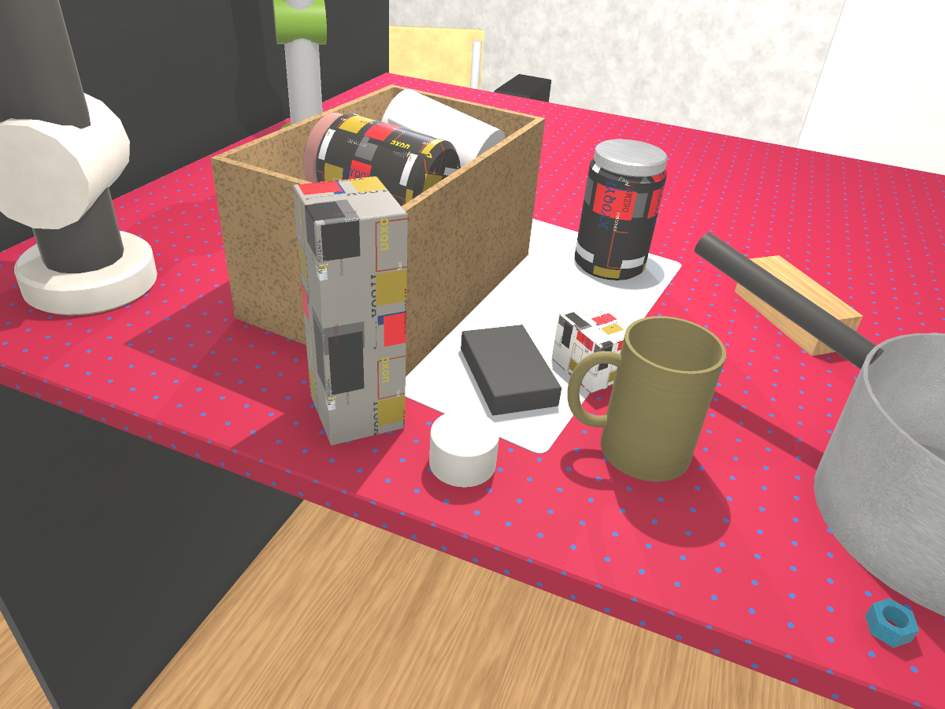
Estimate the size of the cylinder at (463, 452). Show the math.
Physical span: about 6.2 cm
Opposite edges: (462, 486), (465, 411)
Span in pixels = sqrt((465 - 462)^2 + (486 - 411)^2) = 75 px
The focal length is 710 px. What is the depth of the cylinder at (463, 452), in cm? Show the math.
Depth = focal length * physical span / span in pixels = 710 * 6.2 / 75 = 58.7 cm
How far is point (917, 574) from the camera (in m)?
0.494
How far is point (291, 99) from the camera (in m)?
1.068
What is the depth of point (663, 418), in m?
0.545
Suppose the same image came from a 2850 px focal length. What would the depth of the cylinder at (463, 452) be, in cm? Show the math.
Depth = focal length * physical span / span in pixels = 2850 * 6.2 / 75 = 235.6 cm
